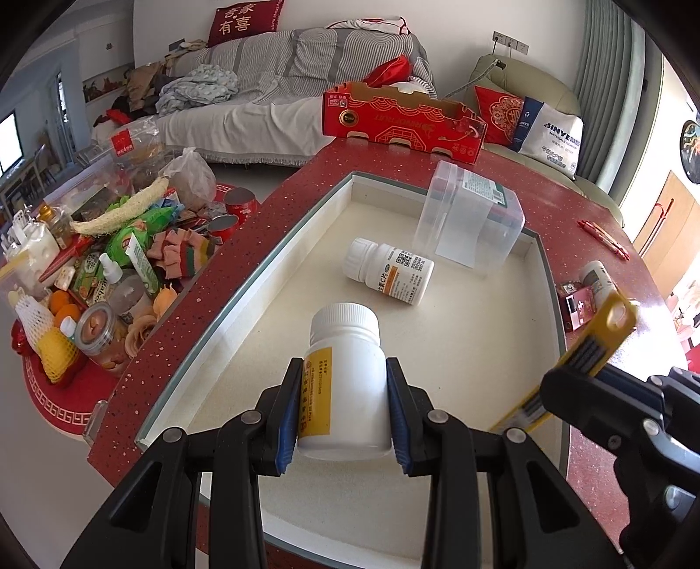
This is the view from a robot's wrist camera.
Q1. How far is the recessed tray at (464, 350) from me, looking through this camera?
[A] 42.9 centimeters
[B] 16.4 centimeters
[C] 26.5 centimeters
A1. [B]

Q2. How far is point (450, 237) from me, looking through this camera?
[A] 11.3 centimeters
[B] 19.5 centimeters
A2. [B]

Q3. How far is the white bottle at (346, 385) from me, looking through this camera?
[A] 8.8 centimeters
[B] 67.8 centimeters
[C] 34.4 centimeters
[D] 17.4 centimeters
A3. [A]

